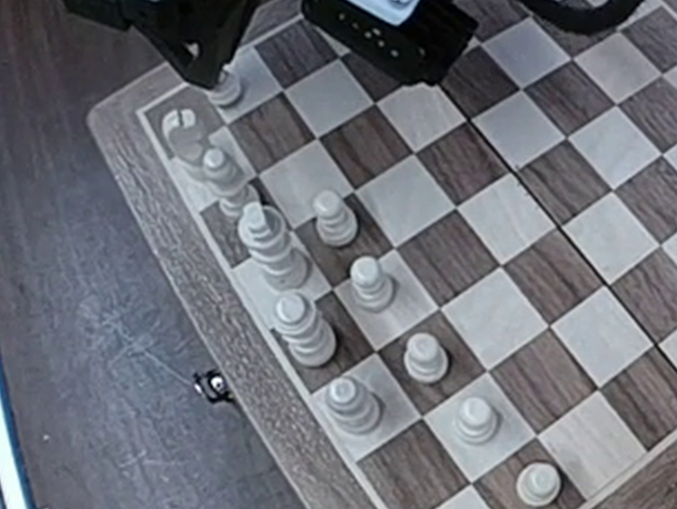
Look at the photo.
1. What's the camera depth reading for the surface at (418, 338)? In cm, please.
27.5
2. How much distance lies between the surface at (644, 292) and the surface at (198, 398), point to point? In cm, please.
18.7
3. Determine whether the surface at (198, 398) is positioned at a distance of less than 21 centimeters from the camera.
no
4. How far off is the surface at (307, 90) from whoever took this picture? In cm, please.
33.1
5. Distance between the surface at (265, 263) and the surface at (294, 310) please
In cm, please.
2.3
